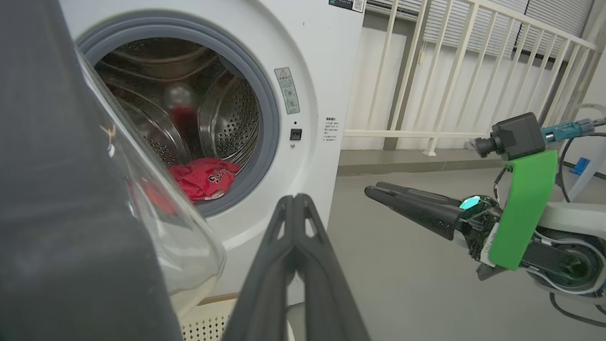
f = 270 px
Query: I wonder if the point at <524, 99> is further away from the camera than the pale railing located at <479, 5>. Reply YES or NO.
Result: YES.
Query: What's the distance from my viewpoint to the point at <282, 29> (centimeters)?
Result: About 39.8 cm.
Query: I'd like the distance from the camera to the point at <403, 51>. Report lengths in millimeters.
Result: About 1319 mm.
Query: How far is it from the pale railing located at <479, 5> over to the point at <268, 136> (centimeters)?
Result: About 119.4 cm.
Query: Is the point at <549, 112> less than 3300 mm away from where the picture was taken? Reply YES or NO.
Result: YES.
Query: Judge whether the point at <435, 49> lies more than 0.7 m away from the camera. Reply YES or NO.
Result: YES.
